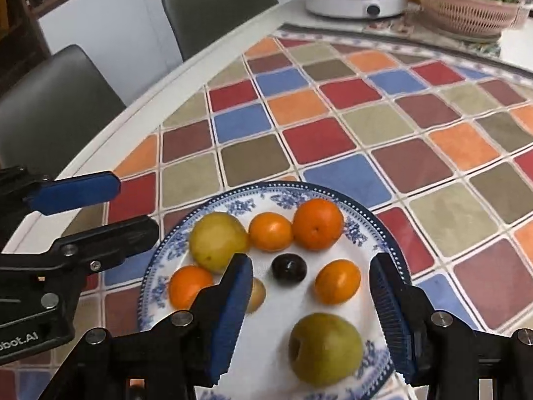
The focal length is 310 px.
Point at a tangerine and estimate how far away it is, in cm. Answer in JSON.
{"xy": [318, 223], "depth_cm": 22.8}
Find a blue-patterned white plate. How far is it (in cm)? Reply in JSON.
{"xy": [258, 399], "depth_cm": 16.5}
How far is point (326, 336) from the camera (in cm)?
15.9
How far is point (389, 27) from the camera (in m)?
0.57
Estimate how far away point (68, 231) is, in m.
0.28
